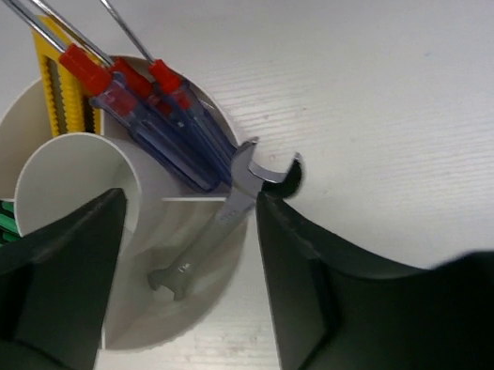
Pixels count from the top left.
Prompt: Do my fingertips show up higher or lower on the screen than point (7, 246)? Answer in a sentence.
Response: The fingertips are higher in the image.

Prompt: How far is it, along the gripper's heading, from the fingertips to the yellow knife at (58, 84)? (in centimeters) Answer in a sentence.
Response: In the gripper's forward direction, the gap from the tips to the yellow knife at (58, 84) measures 5.5 cm.

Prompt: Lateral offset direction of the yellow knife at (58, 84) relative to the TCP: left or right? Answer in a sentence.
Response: Aligning the TCP with the yellow knife at (58, 84) requires a shift to the left.

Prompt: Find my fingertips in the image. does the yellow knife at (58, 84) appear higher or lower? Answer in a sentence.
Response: In the image, the yellow knife at (58, 84) appears higher than the fingertips.

